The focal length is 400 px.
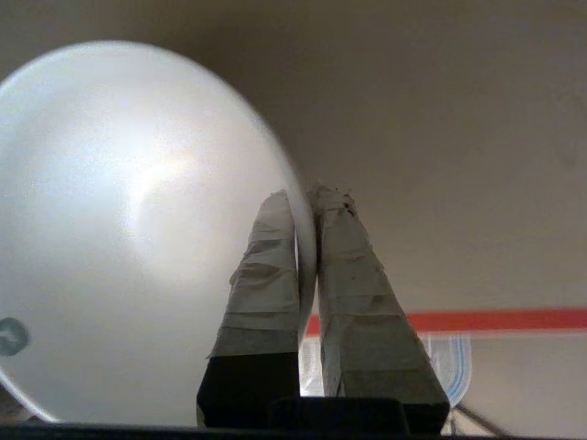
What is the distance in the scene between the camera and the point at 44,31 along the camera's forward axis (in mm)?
197

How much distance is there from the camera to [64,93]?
0.123 m

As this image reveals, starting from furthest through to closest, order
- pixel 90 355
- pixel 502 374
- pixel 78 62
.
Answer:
pixel 502 374, pixel 90 355, pixel 78 62

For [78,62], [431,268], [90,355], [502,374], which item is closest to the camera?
[78,62]

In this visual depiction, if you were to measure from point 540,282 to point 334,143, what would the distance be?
0.107 metres

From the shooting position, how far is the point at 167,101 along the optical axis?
13.4 cm

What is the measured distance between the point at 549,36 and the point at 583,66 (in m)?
0.021

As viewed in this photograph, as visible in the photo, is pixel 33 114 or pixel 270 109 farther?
pixel 270 109

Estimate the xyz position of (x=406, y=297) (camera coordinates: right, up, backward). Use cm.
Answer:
(4.8, -3.3, -17.0)

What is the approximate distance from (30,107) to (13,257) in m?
0.054

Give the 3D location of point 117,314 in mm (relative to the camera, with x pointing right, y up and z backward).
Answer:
(-71, -38, -154)

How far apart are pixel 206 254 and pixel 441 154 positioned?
0.379 ft

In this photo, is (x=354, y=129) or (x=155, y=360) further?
(x=354, y=129)

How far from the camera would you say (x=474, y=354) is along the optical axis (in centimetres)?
38.5

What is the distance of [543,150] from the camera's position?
0.601 feet

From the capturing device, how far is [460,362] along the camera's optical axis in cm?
34.2

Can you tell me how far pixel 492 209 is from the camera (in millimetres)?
178

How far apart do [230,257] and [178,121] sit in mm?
57

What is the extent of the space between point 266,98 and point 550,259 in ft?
0.478

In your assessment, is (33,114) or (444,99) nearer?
(33,114)

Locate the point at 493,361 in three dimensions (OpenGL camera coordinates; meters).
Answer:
(0.175, -0.125, -0.354)

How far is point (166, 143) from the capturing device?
0.150m

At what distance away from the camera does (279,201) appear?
0.381 feet
